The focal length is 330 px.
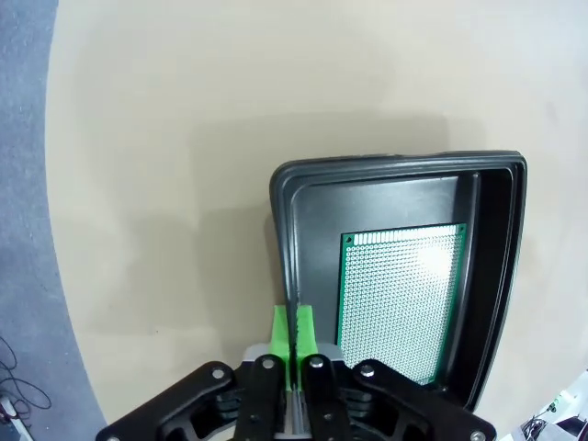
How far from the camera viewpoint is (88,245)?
0.128 metres

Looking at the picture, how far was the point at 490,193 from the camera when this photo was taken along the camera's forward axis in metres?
0.151

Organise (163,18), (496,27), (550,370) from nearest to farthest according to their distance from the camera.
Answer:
(163,18) < (496,27) < (550,370)

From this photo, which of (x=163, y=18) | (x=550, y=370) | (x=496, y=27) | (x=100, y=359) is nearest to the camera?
(x=163, y=18)

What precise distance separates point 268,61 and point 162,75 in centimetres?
4.7

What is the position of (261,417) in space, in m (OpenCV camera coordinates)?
(-0.009, 0.053, 0.080)

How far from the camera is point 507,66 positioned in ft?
0.571

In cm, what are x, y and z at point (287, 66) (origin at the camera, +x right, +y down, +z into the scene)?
(-0.3, -7.0, 13.6)

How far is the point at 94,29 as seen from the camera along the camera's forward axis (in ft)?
0.347

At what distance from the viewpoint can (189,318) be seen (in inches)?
5.91

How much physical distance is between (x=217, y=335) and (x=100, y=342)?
0.201 ft

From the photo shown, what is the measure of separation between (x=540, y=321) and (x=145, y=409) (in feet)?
1.143

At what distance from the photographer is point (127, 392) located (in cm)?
14.9

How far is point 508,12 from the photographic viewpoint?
165 mm

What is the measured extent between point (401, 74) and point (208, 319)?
0.157 meters

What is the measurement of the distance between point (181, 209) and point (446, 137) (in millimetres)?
146

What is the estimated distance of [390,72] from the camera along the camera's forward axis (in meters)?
0.151

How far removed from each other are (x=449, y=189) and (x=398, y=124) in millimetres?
42

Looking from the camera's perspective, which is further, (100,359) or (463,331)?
(463,331)

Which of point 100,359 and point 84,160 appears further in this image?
point 100,359

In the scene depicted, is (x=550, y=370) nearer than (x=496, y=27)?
No

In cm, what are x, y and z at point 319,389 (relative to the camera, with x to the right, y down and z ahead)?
(0.7, 4.9, 9.0)

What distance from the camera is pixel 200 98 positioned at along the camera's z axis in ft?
0.422
